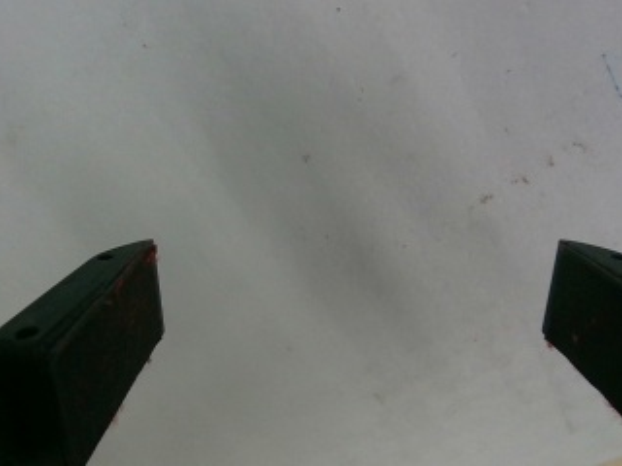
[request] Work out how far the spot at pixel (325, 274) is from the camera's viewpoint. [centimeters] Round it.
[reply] ~17 centimetres.
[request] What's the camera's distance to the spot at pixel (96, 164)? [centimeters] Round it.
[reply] ~17 centimetres.
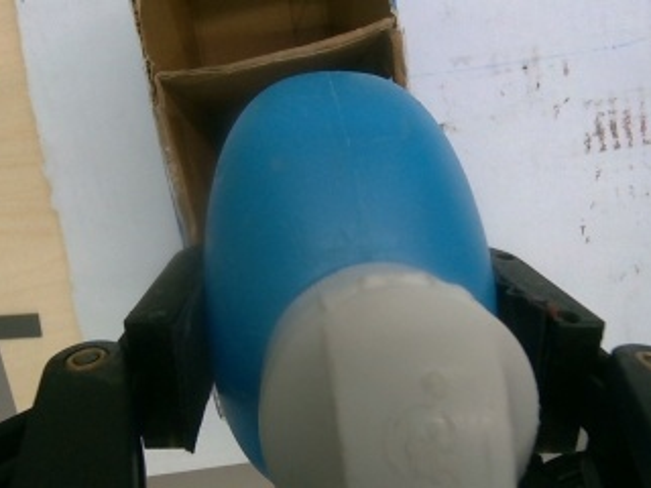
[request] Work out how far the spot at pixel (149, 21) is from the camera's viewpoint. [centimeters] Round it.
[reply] ~17 centimetres.
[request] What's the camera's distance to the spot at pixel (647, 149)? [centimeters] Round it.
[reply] ~37 centimetres.
